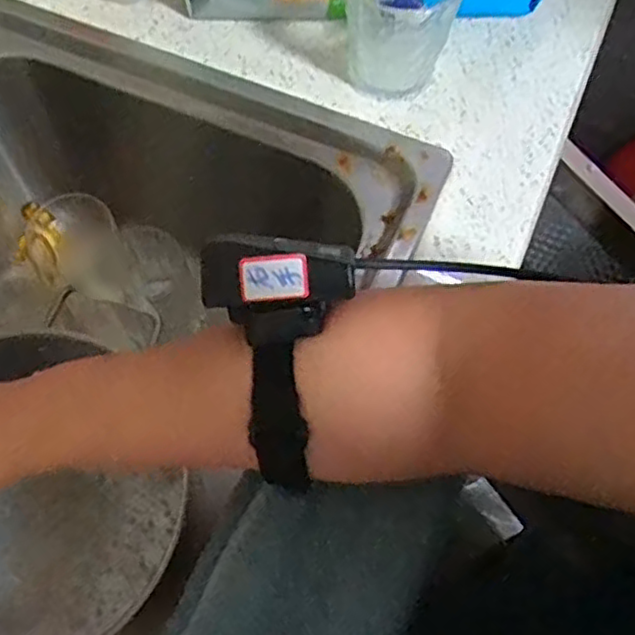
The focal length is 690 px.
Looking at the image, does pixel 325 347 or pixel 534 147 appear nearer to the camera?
pixel 325 347

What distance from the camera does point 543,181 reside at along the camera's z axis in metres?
0.450

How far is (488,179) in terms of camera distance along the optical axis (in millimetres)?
446

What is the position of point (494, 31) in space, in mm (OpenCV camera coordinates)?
(128, -208, 502)

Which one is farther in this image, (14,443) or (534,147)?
(534,147)

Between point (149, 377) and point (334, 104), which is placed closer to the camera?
point (149, 377)

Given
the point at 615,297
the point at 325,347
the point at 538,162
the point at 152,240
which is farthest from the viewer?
the point at 152,240

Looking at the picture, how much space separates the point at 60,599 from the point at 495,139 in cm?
44.9

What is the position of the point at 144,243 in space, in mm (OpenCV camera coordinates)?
(-141, -60, 558)

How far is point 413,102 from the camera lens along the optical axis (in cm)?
47.3

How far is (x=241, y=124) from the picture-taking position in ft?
1.550

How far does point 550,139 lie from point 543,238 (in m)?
0.144

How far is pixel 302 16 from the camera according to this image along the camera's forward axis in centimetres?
48.3

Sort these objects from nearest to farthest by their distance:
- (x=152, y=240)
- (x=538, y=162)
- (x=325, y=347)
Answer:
(x=325, y=347)
(x=538, y=162)
(x=152, y=240)

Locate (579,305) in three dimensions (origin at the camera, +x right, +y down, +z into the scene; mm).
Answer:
(110, -5, 293)

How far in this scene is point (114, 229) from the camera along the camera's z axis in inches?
22.26

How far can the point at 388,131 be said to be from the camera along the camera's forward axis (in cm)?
45.6

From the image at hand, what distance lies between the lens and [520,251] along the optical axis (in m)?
0.425

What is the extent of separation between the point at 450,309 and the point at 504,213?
146 millimetres

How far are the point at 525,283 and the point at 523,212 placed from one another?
0.446ft

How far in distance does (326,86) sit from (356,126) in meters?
0.042

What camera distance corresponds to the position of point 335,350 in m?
0.316

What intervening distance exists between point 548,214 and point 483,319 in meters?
0.287
